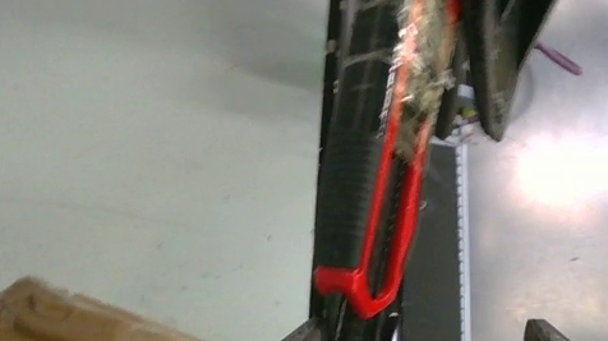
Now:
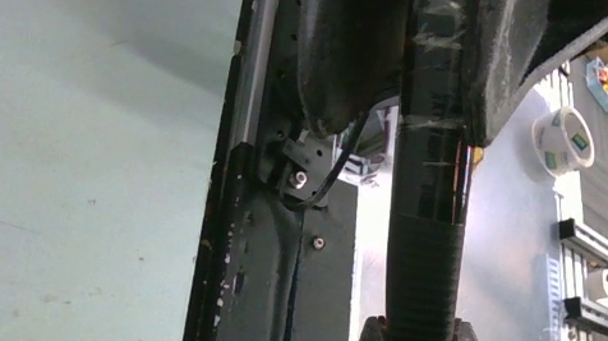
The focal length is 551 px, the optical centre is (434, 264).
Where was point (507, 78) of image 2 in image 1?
moved
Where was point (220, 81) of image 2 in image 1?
[317, 78]
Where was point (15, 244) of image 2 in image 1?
[177, 237]
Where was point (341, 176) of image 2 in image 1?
[438, 141]
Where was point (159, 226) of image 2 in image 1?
[280, 209]
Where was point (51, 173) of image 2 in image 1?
[195, 180]
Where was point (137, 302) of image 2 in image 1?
[269, 272]
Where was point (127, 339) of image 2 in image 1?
[265, 301]
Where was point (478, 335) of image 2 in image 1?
[606, 274]
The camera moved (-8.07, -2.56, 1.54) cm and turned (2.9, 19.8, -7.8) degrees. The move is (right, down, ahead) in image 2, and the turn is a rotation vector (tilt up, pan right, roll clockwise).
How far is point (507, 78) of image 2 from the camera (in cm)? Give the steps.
Same point in image 1: it moved, so can't triangulate
Depth by eye ≈ 11.3 cm
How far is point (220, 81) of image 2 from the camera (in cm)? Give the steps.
Same point in image 1: (317, 78)
Lens distortion: small
With the camera's turn undone = (317, 78) rotated by (-2.9, -19.8, 7.8) degrees = (128, 56)
Parallax in x = 128 - 220 = -92 px
Pixels from centre = 128 - 434 = -306 px
Depth = (focal length · move right - pixels from centre · move ahead) / parallax = (551 · (-8.07) - (-306) · 1.54) / (-92) = (-4446.57 - (-471.24)) / (-92) = -3975.33 / (-92) = 43.2 cm
